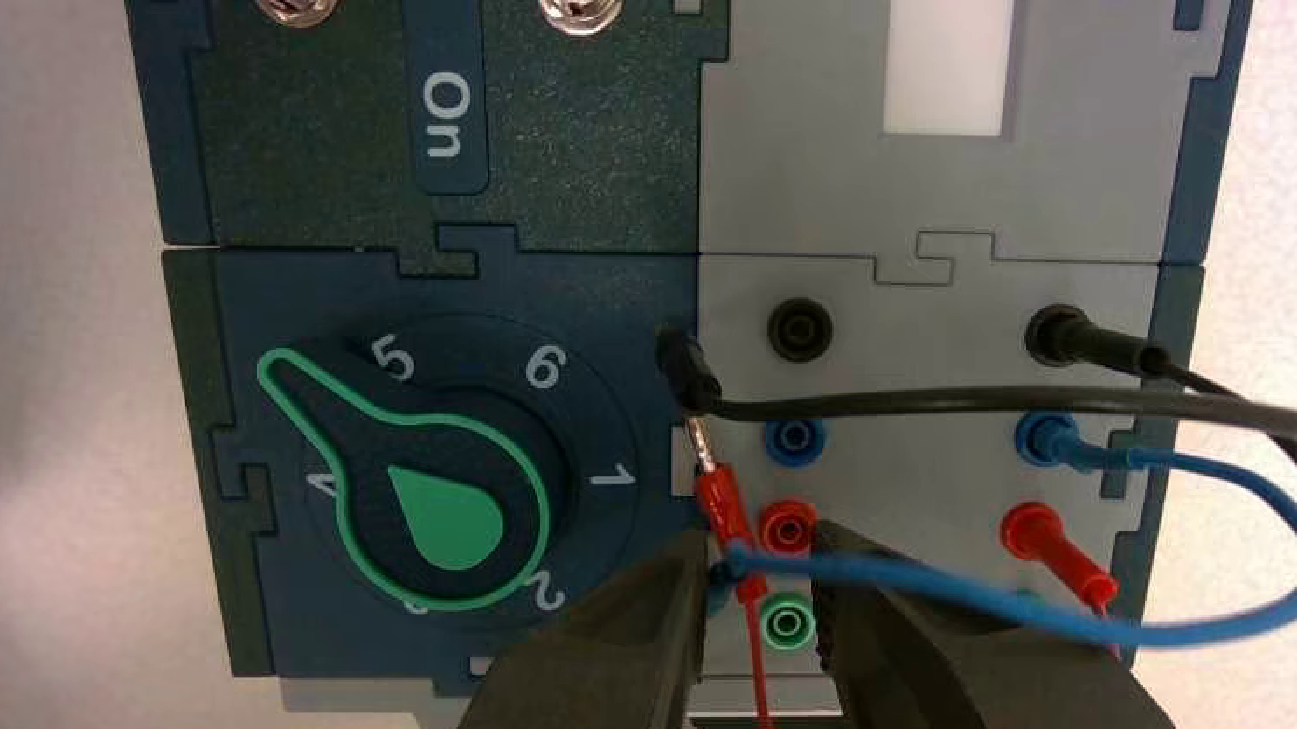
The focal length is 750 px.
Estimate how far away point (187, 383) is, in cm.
15.6
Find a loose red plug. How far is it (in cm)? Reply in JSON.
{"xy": [721, 504], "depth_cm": 16.1}
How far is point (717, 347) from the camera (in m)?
0.159
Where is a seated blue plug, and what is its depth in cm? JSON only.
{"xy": [1044, 436], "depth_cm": 16.2}
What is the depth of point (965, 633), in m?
0.088
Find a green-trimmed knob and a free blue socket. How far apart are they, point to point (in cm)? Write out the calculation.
Green-trimmed knob: pixel (444, 514), depth: about 14.4 cm
Free blue socket: pixel (792, 439), depth: about 16.4 cm
Difference in the image plane: about 7.1 cm
Depth difference = 16.4 - 14.4 = 2.0 cm
Total distance = sqrt(difference in the image plane^2 + depth difference^2) = sqrt(7.1^2 + 2.0^2) = 7.4 cm
